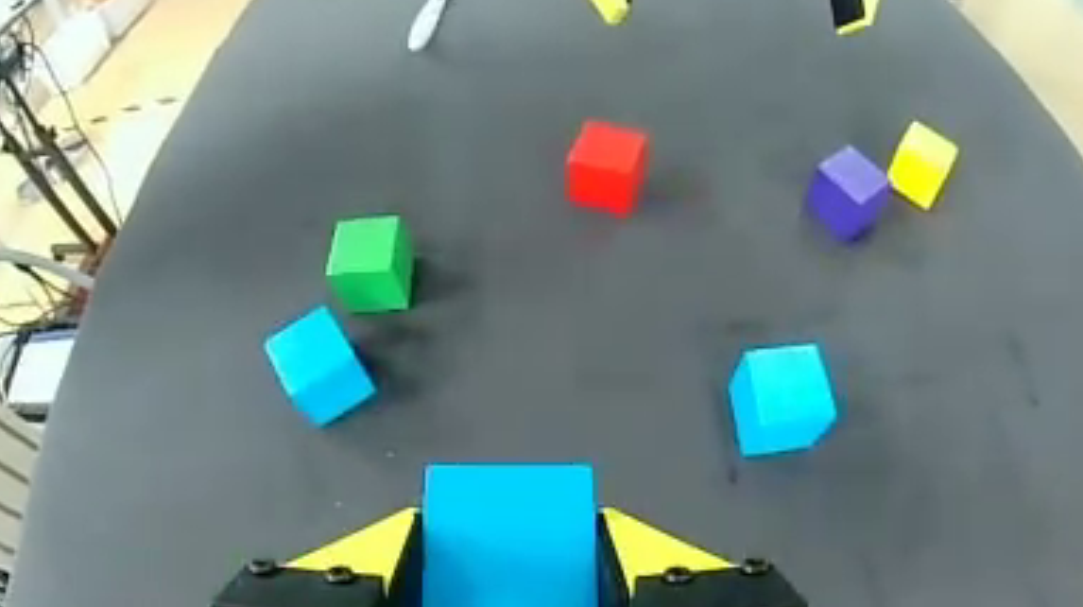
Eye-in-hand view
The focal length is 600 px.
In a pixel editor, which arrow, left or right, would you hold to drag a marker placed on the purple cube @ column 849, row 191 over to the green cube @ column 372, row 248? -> left
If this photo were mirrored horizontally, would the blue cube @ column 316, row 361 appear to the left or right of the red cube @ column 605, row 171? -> right
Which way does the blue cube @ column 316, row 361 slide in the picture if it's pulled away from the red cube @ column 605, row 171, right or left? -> left
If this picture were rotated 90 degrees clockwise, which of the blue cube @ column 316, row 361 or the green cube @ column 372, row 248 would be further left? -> the blue cube
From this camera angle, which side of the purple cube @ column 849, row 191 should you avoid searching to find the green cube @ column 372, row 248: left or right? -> right
